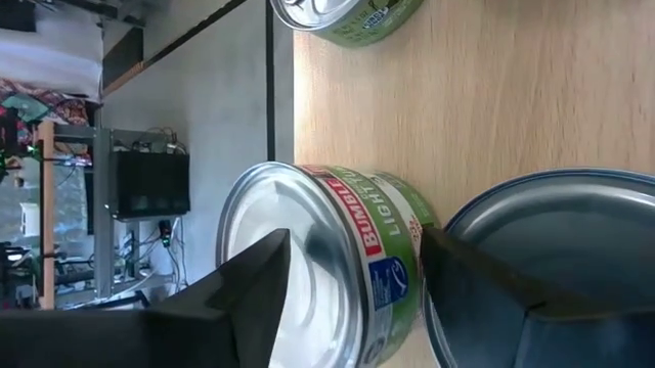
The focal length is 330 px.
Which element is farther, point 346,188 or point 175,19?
point 175,19

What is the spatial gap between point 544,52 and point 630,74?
0.03 m

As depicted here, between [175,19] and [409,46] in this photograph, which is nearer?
[409,46]

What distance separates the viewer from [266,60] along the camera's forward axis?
1838 millimetres

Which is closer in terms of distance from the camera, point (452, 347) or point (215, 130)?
point (452, 347)

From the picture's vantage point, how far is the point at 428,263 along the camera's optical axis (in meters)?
0.10

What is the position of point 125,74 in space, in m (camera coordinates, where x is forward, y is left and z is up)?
(3.538, 2.201, 1.218)

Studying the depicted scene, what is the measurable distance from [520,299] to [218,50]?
2467mm

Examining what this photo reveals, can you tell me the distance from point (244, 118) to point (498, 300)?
2.04m

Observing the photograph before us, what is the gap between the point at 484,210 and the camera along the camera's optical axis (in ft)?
0.36

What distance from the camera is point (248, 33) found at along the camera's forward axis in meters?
1.97

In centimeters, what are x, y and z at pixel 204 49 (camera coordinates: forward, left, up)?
(235.7, 89.8, 98.5)

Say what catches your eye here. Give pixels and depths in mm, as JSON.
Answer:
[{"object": "green-labelled silver-topped tin", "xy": [328, 267], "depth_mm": 104}]

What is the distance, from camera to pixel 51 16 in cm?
363.3

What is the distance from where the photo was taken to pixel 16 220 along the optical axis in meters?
2.41

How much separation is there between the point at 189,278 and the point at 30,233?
3.580 feet

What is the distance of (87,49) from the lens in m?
3.91

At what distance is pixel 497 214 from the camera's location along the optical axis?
10.6cm
